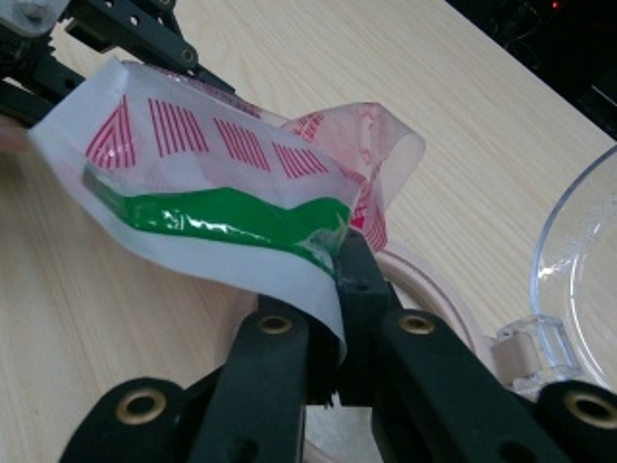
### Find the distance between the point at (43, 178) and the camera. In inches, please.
8.6

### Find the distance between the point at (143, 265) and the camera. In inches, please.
8.2

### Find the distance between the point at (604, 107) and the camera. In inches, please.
72.6

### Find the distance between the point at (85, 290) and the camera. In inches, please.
7.6

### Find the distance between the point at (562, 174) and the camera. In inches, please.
15.0

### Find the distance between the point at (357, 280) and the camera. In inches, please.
3.4

